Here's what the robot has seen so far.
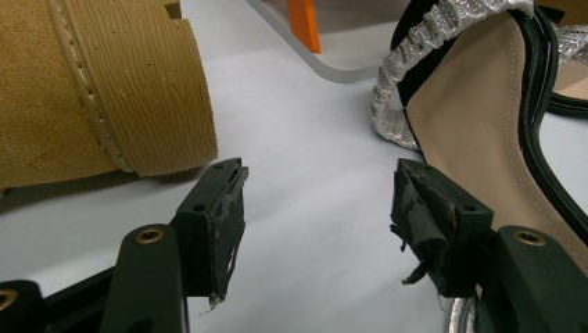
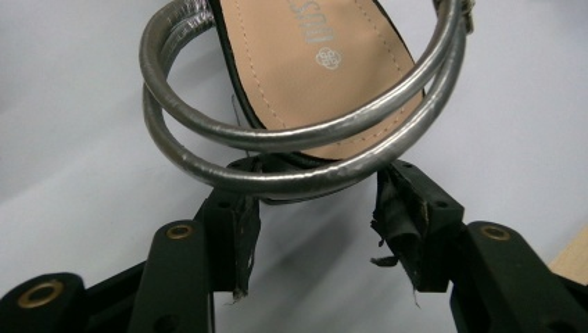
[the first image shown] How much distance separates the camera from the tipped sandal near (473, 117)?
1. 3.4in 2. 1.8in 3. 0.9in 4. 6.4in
4.
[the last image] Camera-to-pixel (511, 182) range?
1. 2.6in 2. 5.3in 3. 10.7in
2.
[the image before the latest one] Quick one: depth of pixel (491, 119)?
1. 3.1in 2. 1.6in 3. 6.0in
3.
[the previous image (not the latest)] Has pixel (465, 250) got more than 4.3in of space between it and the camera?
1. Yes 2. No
2.
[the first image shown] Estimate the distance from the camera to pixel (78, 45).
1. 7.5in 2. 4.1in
2.
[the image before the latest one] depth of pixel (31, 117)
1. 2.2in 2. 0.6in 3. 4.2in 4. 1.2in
3.
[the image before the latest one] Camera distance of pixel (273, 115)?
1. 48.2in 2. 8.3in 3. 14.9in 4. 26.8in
2.
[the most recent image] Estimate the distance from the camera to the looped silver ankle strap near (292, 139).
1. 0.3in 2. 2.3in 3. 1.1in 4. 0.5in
2.
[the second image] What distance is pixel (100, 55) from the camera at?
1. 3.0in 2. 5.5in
2.
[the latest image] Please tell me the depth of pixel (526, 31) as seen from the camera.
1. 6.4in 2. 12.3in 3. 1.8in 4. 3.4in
1.
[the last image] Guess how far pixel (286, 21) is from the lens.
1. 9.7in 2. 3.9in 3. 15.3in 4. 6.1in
2.
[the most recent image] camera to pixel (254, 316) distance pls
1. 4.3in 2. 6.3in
1.
